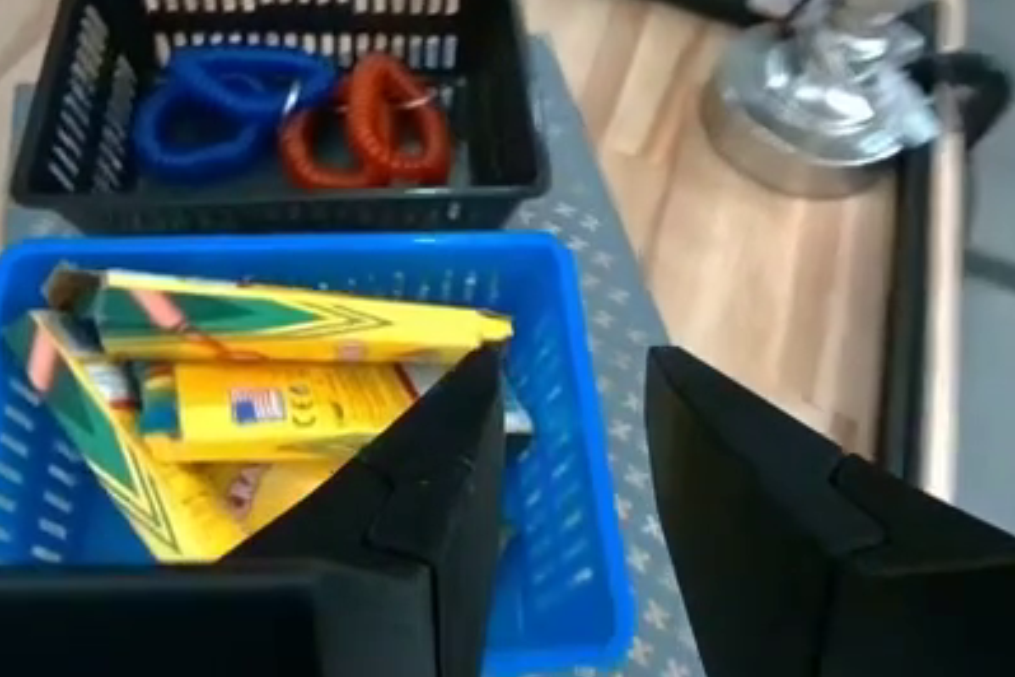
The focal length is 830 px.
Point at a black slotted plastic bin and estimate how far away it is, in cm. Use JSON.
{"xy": [156, 1], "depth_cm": 30.8}
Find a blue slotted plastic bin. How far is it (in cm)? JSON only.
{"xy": [16, 510], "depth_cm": 20.8}
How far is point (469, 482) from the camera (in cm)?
7.2
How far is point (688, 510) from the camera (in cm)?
9.0
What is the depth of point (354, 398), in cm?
22.3
